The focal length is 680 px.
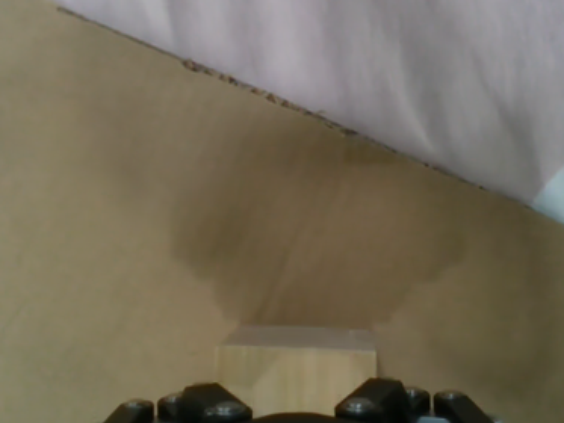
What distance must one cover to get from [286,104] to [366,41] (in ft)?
0.16

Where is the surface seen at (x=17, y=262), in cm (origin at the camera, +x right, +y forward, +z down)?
(-12.1, 31.9, 2.3)

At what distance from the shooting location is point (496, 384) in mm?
302

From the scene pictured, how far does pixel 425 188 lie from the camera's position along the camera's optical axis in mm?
307

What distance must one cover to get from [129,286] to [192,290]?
0.096 feet

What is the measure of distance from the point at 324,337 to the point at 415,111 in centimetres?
11.3

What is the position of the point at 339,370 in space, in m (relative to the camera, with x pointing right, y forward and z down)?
(0.020, 0.242, 0.057)

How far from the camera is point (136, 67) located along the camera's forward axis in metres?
0.32

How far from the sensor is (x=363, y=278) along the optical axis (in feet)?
1.01

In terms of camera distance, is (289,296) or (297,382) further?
(289,296)

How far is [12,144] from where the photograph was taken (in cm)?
32.0

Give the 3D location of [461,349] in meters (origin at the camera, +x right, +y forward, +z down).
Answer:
(0.080, 0.304, 0.062)

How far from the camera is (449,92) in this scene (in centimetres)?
31.2

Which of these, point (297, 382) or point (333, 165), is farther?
point (333, 165)

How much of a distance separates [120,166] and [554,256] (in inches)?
7.90

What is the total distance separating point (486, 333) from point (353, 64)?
0.14m

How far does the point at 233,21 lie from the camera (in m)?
0.32

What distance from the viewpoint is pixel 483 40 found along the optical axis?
31.2cm

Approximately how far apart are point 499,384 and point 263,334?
0.11 meters

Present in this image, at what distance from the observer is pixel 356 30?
31.6 centimetres

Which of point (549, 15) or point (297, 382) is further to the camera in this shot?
point (549, 15)
